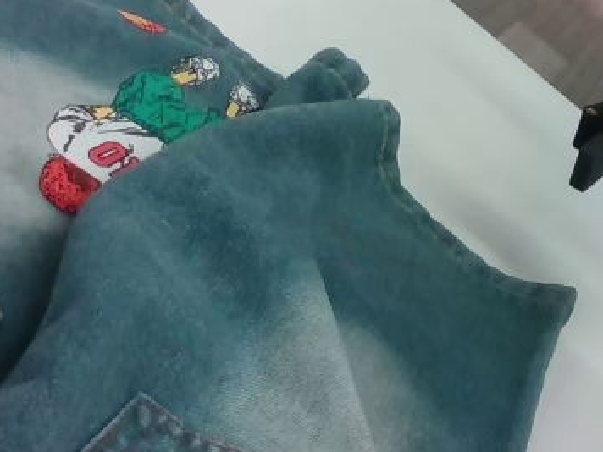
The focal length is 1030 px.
Input: depth of the spot at <585, 300>
Output: 0.576 m
Input: How far into the scene is the spot at <0, 435>, counting from the camera?
Output: 0.264 m
Input: distance the spot at <131, 334> and the spot at <585, 26>
Output: 3.797 m
Input: Can you tell me which is farther away, the spot at <593, 4> or the spot at <180, 58>?
Output: the spot at <593, 4>
Input: Please report the distance between the lens and the spot at <402, 34>.
Output: 0.718 m
Input: What is the direct line distance between the spot at <180, 58> and the spot at <0, 435>?
Output: 0.208 m
Input: Need to know the nearer one: the spot at <131, 334> or the spot at <585, 26>.
Output: the spot at <131, 334>
